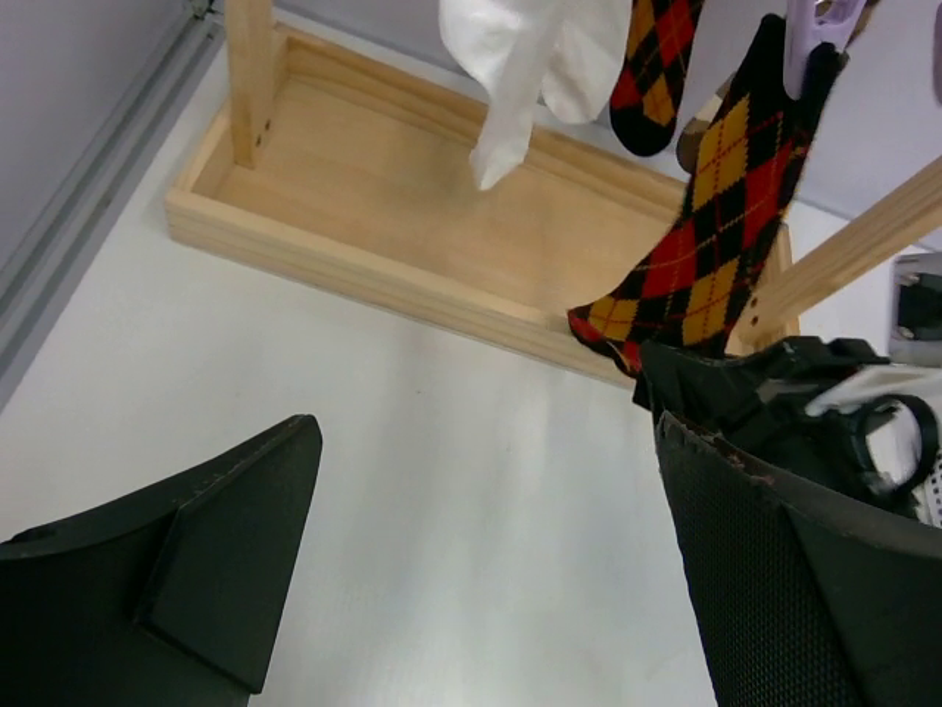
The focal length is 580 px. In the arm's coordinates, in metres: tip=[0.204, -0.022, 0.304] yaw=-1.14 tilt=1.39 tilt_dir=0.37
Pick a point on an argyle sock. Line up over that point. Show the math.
Argyle sock: at (685, 295)
Spot straight below the gripper: (356, 581)
Offset right in the image ≈ 0.143 m
Offset up in the image ≈ 0.129 m
Image right, in the arm's axes = (cos(yaw), sin(yaw)) = (cos(-1.14), sin(-1.14)) = (0.418, -0.909)
Image up, in the arm's axes = (-sin(yaw), cos(yaw)) = (0.909, 0.418)
Move = offset right × image right + offset up × image up = 0.143 × (0.418, -0.909) + 0.129 × (0.909, 0.418) = (0.177, -0.076) m
Target = tip + move = (0.204, -0.022) + (0.177, -0.076) = (0.381, -0.098) m
Length of the move = √(0.177² + (-0.076)²) = 0.193 m
Already lined up (within 0.02 m)? 0.193 ≥ 0.02, so no
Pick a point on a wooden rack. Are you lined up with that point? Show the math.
Wooden rack: at (326, 180)
Spot straight below the gripper: (356, 581)
Offset right in the image ≈ -0.068 m
Offset up in the image ≈ 0.344 m
Image right, in the arm's axes = (cos(yaw), sin(yaw)) = (cos(-1.14), sin(-1.14)) = (0.418, -0.909)
Image up, in the arm's axes = (-sin(yaw), cos(yaw)) = (0.909, 0.418)
Move = offset right × image right + offset up × image up = -0.068 × (0.418, -0.909) + 0.344 × (0.909, 0.418) = (0.284, 0.206) m
Target = tip + move = (0.204, -0.022) + (0.284, 0.206) = (0.488, 0.184) m
Length of the move = √(0.284² + 0.206²) = 0.351 m
Lined up (within 0.02 m)? 0.351 ≥ 0.02, so no
